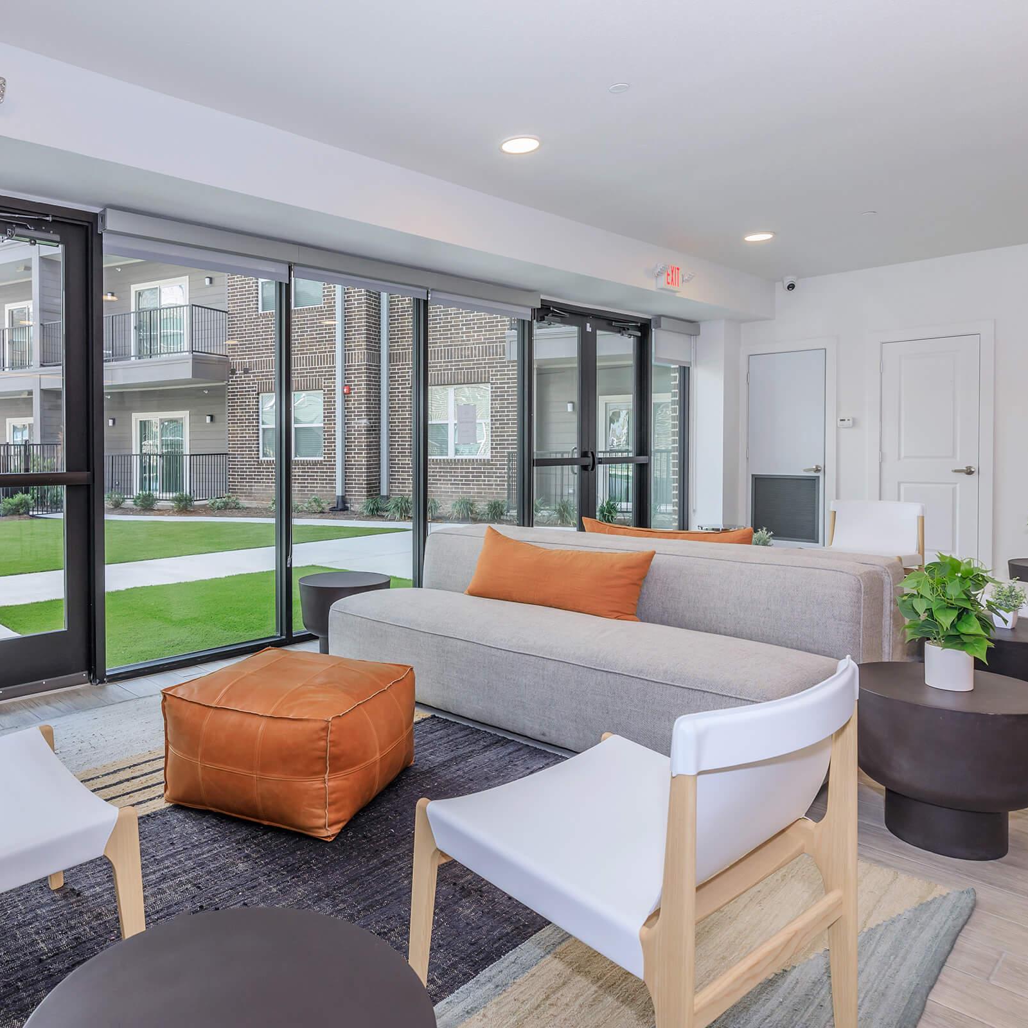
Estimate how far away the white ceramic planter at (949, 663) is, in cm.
226.0
